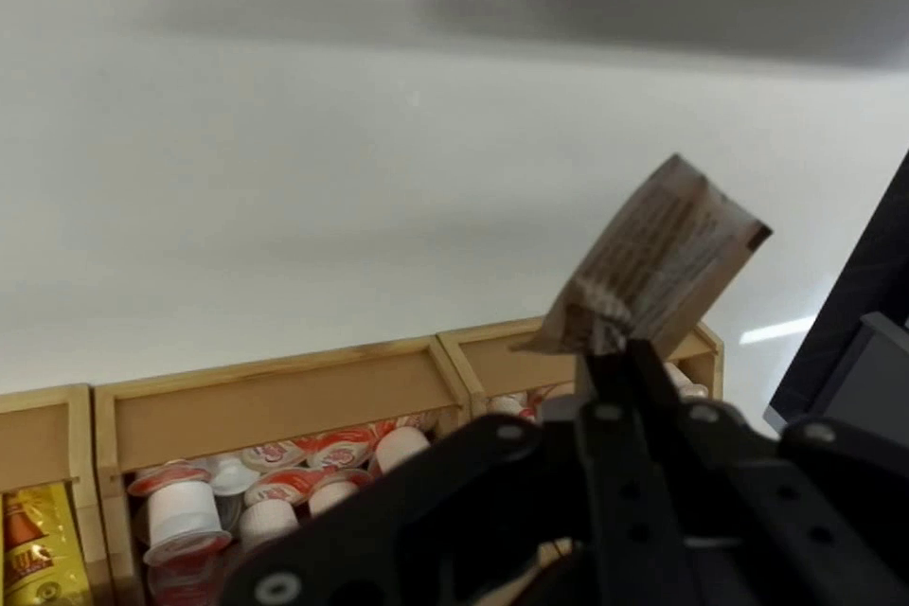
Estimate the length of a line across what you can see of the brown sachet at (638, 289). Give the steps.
True size ~ 4.7 cm
Endpoints: (585, 353), (720, 191)
Size in the image = sqrt((720 - 585)**2 + (353 - 191)**2) = 211 px
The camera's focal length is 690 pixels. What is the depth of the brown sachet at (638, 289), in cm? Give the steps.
Distance = focal length * true size / size in the image = 690 * 4.7 / 211 = 15.4 cm
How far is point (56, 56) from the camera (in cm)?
22.7
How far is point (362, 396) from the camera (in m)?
0.333
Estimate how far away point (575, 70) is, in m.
0.308
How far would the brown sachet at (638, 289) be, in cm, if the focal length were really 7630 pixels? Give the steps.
Distance = focal length * true size / size in the image = 7630 * 4.7 / 211 = 170.0 cm
